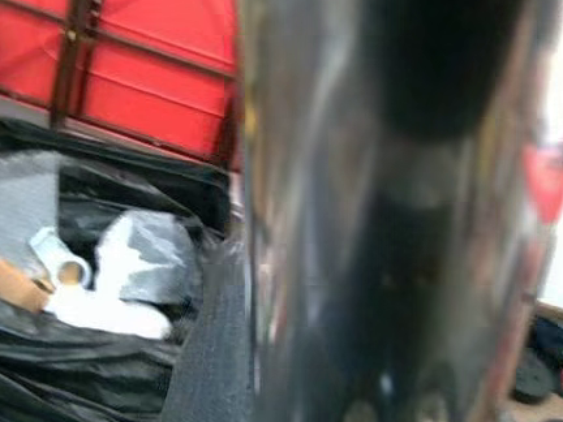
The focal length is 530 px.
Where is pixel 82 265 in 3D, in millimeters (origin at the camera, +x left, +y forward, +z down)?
(337, 884, 91)

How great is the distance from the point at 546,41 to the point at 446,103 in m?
0.014

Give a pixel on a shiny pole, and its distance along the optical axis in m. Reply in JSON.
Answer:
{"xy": [390, 167], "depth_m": 0.066}

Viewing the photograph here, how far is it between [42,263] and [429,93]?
0.902 metres

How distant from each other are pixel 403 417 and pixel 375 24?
53 millimetres

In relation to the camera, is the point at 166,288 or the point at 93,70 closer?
the point at 166,288

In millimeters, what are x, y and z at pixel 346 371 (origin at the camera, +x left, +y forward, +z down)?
(-9, 75, 22)

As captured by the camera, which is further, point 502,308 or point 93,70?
point 93,70

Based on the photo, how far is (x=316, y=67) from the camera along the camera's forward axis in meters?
0.064

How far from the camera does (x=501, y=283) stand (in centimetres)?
7.6

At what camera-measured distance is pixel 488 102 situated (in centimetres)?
6.4

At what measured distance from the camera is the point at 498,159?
6.8 cm

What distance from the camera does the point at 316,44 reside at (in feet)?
0.206

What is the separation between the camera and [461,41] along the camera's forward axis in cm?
6.0

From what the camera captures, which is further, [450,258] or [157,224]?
[157,224]

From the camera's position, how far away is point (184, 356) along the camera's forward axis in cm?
8.8

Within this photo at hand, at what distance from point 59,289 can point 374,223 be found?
870mm

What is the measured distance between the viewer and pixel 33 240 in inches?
33.33
